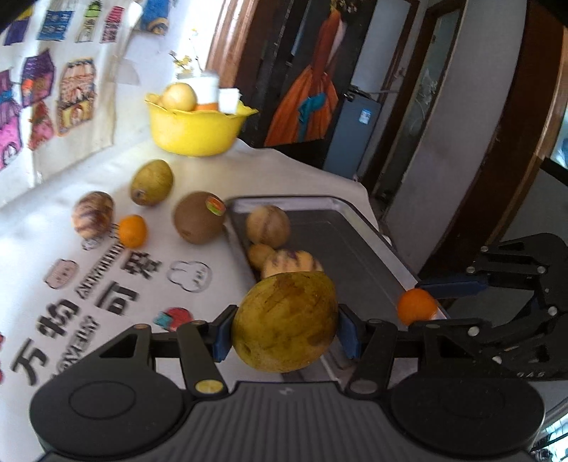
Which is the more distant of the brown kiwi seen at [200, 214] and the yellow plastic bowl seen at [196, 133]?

the yellow plastic bowl

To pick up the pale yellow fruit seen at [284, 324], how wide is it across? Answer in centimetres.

5 cm

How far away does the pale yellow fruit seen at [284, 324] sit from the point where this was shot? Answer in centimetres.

11 cm

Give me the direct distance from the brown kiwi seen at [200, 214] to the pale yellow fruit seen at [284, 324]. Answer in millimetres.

168 mm

